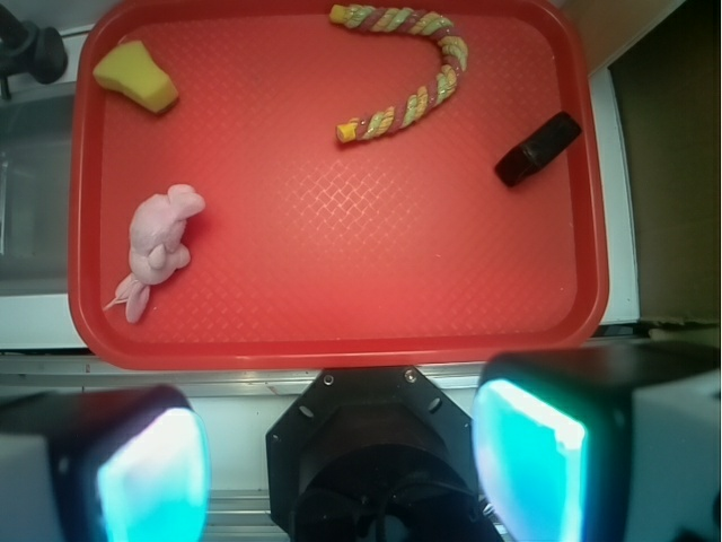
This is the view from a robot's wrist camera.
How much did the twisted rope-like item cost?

Can't tell from the photo.

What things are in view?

A red tray holding a yellow block-like item, a twisted multicoloured rope-like item, a small black object and a pink animal toy, with the gripper at the bottom.

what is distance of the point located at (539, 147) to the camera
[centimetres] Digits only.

25.3

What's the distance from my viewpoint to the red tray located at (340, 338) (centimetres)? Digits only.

27.7

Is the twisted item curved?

Yes, it is bent into a curve.

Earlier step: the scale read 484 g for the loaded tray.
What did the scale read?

The scale read 484 g.

